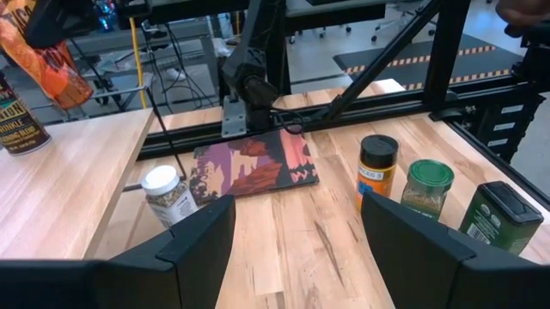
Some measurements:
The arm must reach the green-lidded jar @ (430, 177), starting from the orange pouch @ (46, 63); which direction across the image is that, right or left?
right

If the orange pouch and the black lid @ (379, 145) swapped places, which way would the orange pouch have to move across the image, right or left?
right

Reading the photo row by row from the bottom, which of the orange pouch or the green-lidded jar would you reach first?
the green-lidded jar

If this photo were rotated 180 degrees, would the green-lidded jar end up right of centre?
no

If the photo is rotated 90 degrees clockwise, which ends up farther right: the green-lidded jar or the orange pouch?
the orange pouch

